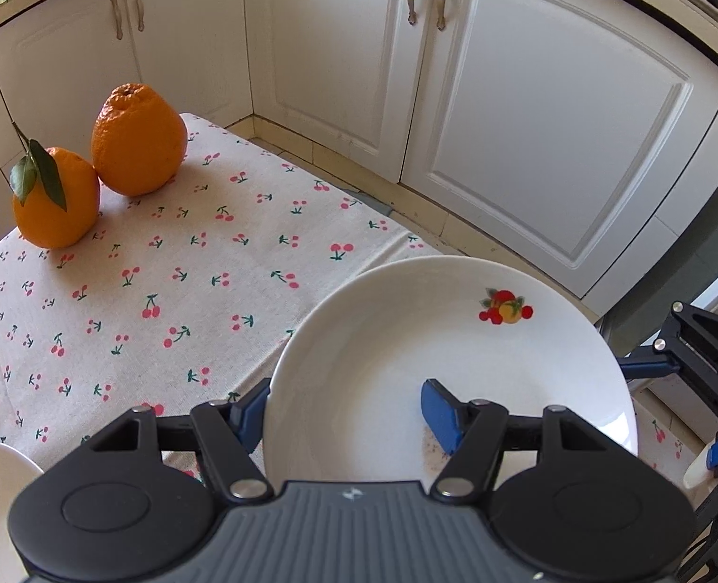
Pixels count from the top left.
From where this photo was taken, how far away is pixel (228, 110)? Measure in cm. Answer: 103.6 cm
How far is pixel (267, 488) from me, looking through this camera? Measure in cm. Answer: 5.9 cm
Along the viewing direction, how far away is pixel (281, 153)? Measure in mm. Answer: 1155 mm
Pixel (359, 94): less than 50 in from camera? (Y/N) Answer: Y
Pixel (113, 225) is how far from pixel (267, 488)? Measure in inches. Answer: 10.0 in
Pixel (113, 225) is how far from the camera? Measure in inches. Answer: 8.7 in
